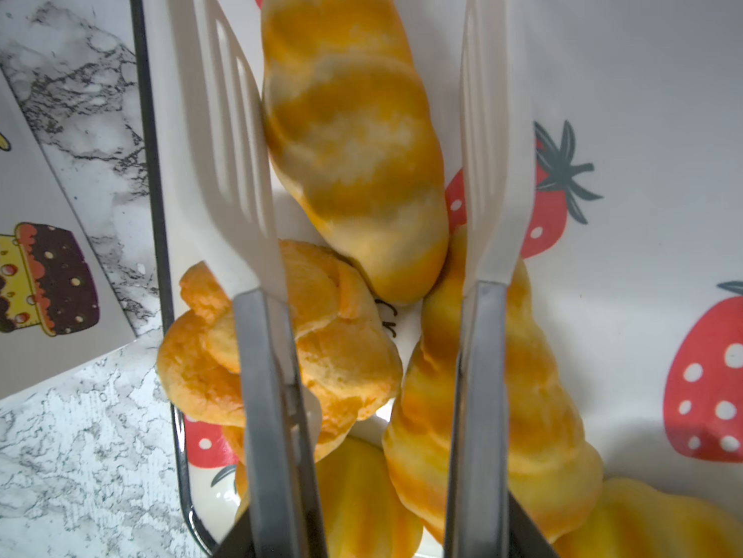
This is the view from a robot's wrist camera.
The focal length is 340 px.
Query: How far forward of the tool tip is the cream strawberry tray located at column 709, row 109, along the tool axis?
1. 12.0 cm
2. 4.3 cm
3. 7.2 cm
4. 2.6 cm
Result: 3
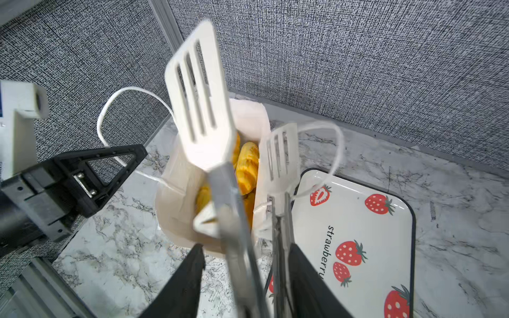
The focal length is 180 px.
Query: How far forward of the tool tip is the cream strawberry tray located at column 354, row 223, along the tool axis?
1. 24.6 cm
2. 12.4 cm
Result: 1
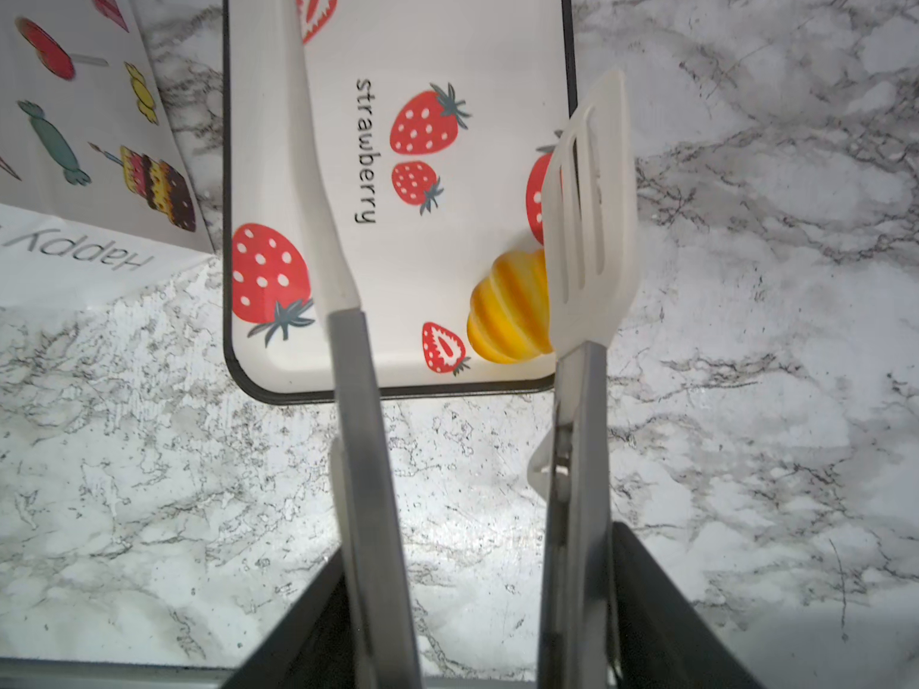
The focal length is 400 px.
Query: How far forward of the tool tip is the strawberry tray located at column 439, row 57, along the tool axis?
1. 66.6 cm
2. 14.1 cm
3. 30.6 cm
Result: 3
